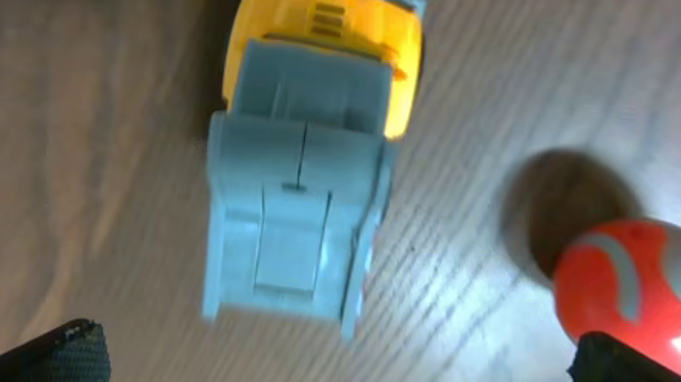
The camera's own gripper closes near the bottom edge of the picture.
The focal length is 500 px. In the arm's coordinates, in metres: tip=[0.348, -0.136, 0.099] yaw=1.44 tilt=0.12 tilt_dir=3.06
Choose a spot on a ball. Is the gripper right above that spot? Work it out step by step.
Ball: at (641, 279)
Spot straight below the gripper: (337, 255)
Gap right in the picture ≈ 0.097 m
Gap up in the picture ≈ -0.016 m
Picture right, in the arm's axes = (cos(yaw), sin(yaw)) = (cos(1.44), sin(1.44)) = (0.130, 0.991)
Picture up, in the arm's axes = (-sin(yaw), cos(yaw)) = (-0.991, 0.130)
Move = gap right × picture right + gap up × picture up = 0.097 × (0.130, 0.991) + (-0.016) × (-0.991, 0.130) = (0.028, 0.094) m
Goal = tip + move = (0.348, -0.136) + (0.028, 0.094) = (0.376, -0.042) m
Length of the move = √(0.028² + 0.094²) = 0.098 m
Lined up (within 0.02 m)? 0.098 ≥ 0.02, so no
